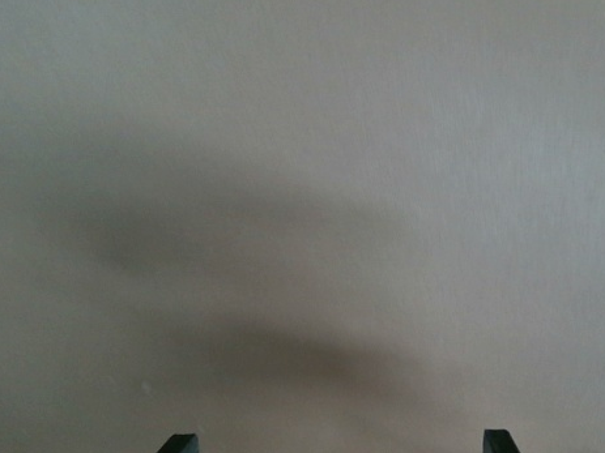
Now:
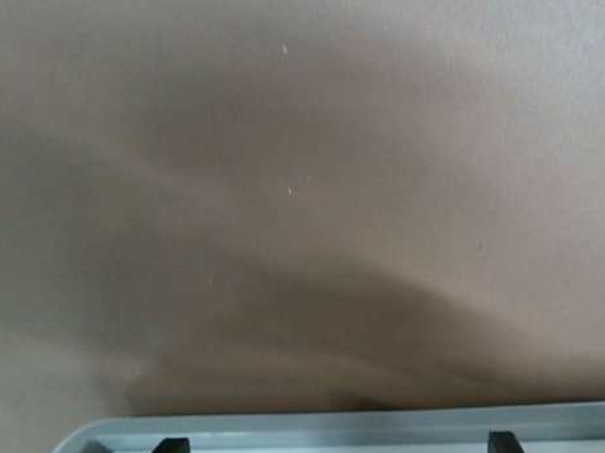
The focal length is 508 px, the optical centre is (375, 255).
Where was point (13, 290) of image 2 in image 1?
out of view
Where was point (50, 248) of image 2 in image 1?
out of view
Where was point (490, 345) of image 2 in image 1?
out of view
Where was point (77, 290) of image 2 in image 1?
out of view
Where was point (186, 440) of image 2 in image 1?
on the gripper
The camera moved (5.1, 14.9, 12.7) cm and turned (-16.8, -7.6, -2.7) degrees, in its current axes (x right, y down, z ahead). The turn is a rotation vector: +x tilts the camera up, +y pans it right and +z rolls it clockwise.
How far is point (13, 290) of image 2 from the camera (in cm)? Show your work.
Match in image 1: out of view, so can't triangulate
Depth ~ 20.4 cm
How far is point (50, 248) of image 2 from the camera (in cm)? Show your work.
Match in image 1: out of view, so can't triangulate
Depth ~ 19.4 cm
